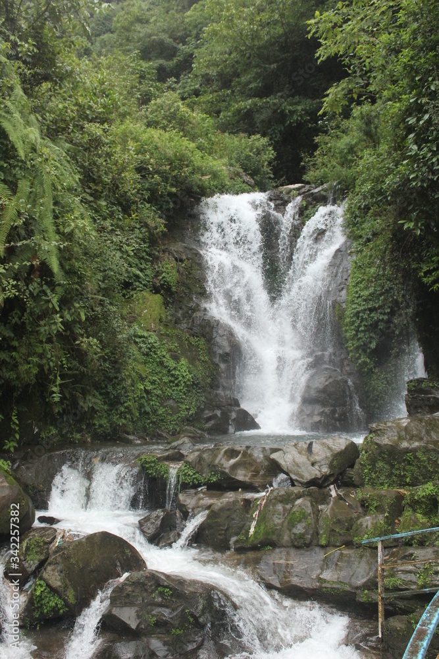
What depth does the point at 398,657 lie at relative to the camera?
4.51m

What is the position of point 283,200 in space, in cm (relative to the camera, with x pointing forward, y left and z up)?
(1686, -234, 473)

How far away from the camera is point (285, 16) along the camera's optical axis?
2072 centimetres

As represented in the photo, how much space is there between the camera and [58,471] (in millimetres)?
7699

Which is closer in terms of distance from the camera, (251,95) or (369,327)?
(369,327)

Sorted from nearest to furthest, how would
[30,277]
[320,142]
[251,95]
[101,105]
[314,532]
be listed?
[314,532] → [30,277] → [101,105] → [320,142] → [251,95]

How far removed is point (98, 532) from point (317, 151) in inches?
678

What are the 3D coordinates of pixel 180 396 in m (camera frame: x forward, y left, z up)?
(11.02, 0.93, -1.60)

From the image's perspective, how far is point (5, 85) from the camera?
765 cm

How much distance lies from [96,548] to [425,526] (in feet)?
12.9

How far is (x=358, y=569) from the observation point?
530 cm

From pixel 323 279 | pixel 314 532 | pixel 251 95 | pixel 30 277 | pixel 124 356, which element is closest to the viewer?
pixel 314 532

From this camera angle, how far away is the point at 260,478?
7.20 m

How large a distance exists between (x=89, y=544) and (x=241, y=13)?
23.5 m

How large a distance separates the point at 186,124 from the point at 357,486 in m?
16.1

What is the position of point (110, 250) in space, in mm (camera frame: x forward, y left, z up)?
(10516, 2488, 1817)

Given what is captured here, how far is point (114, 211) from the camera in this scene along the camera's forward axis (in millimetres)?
12195

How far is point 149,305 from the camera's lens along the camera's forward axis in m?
12.0

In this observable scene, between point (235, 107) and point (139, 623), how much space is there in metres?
21.8

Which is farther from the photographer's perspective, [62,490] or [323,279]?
[323,279]

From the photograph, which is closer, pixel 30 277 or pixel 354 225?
pixel 30 277

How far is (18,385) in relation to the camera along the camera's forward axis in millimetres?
7590

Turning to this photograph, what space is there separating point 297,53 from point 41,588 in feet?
76.9
